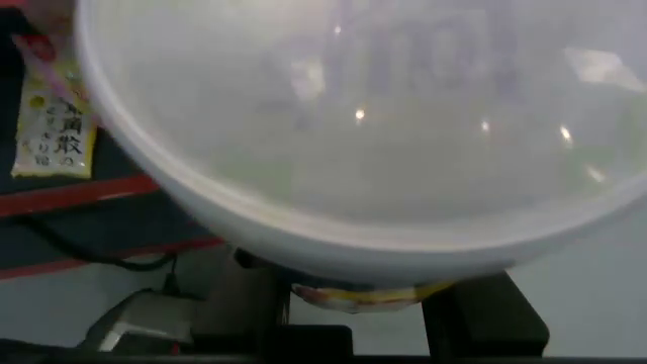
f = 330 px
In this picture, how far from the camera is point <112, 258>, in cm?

About 98.7 cm

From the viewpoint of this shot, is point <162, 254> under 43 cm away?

No

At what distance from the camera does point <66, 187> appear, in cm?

About 59.2 cm

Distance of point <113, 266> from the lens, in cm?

About 102.3 cm

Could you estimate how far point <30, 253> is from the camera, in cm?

About 95.0 cm

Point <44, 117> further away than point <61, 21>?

Yes

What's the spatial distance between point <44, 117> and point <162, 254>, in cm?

About 53.3 cm

